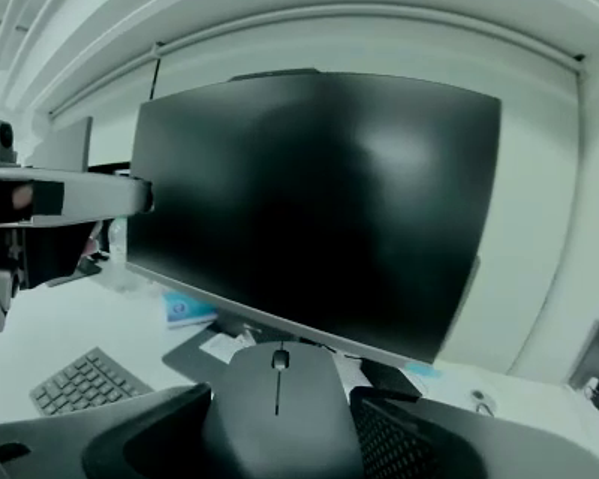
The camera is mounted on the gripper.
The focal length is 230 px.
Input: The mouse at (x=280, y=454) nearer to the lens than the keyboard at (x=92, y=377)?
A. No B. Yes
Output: B.
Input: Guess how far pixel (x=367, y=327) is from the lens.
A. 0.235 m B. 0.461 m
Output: A.
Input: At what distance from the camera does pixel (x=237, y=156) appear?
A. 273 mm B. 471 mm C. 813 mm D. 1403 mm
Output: A.
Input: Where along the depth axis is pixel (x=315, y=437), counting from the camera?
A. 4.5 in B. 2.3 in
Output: B.
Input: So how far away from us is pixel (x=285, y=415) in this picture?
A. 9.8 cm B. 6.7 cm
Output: B.
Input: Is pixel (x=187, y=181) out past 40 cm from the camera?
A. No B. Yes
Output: A.
